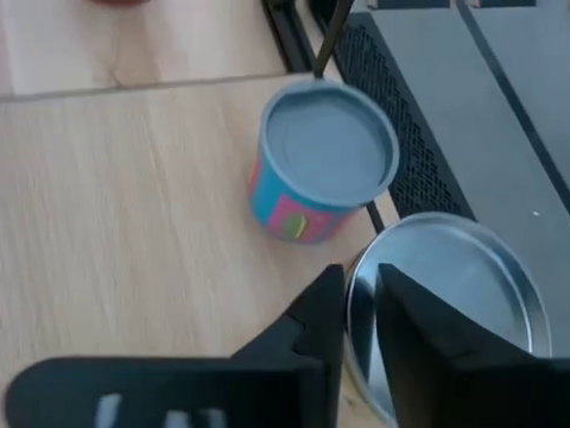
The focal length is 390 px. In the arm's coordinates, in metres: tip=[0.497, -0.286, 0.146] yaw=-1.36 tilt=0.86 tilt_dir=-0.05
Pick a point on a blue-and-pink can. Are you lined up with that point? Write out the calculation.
Blue-and-pink can: at (325, 168)
Spot straight below the gripper: (295, 330)
Error right in the picture ≈ -0.002 m
Error up in the picture ≈ 0.056 m
Picture right, in the arm's axes = (cos(yaw), sin(yaw)) = (cos(-1.36), sin(-1.36)) = (0.209, -0.978)
Picture up, in the arm's axes = (-sin(yaw), cos(yaw)) = (0.978, 0.209)
Move = error right × picture right + error up × picture up = -0.002 × (0.209, -0.978) + 0.056 × (0.978, 0.209) = (0.054, 0.014) m
New position = tip + move = (0.497, -0.286) + (0.054, 0.014) = (0.551, -0.272) m
Length of the move = √(0.054² + 0.014²) = 0.056 m
Lined up (within 0.02 m)? 0.056 ≥ 0.02, so no
